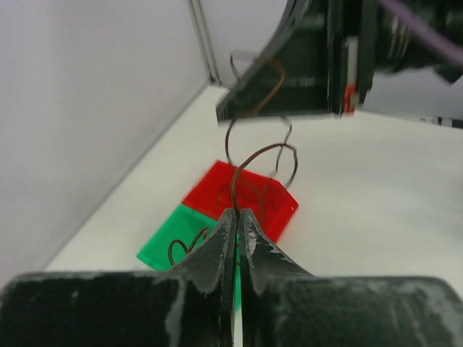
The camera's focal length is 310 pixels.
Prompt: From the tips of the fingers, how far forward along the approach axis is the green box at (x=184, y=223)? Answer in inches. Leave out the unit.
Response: 8.6

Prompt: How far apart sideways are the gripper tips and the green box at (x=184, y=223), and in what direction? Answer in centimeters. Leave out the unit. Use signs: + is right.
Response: -10.2

